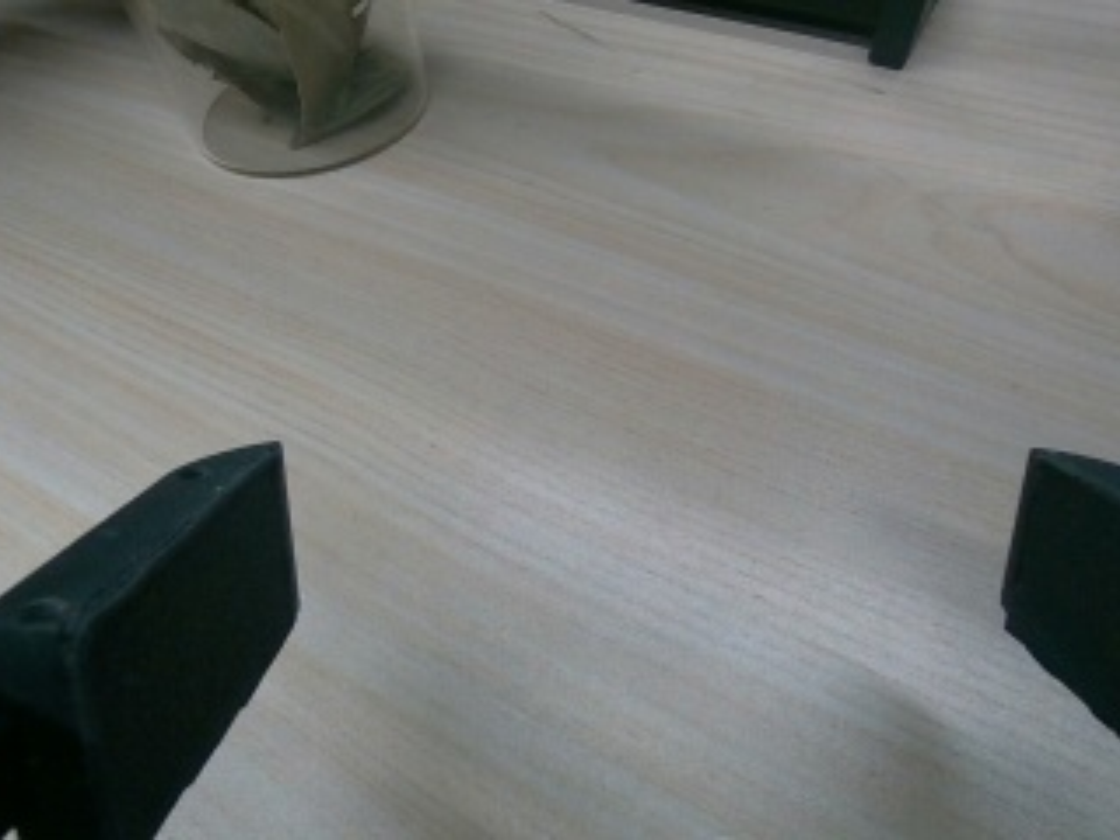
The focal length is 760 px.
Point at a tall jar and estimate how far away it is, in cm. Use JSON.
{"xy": [295, 75], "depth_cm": 18.1}
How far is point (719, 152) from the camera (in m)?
0.190
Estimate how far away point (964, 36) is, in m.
0.218
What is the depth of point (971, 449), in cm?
13.4
